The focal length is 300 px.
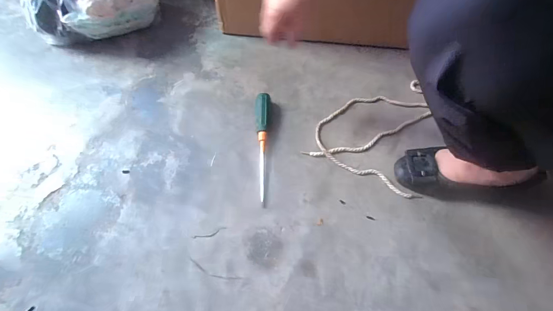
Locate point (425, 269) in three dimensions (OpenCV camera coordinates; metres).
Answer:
(0.234, 0.180, 0.470)

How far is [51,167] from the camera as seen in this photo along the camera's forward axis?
539mm

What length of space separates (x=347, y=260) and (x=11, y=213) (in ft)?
1.834

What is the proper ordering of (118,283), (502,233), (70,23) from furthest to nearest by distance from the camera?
(70,23), (502,233), (118,283)

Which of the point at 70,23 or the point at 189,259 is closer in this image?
the point at 189,259

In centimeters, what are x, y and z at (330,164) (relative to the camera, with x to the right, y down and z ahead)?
(10.0, 1.7, 55.4)

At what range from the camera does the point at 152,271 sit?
0.461m

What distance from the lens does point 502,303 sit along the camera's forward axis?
17.56 inches

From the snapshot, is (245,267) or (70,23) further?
(70,23)

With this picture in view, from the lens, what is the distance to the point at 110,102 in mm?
611

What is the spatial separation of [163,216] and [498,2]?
504 millimetres

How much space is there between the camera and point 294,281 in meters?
0.458

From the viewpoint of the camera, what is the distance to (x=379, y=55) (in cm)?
69.4

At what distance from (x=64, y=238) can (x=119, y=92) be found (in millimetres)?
300

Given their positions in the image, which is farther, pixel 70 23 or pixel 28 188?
pixel 70 23

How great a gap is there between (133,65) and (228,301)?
1.728 feet

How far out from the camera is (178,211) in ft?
1.657

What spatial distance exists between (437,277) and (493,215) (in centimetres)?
16.0

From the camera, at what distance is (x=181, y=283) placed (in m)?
0.453

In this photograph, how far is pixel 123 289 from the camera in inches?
17.64

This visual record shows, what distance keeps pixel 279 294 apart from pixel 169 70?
50.2cm

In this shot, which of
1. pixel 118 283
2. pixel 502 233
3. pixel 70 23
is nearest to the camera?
pixel 118 283

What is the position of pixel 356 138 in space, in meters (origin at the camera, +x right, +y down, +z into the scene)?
(0.156, -0.033, 0.581)
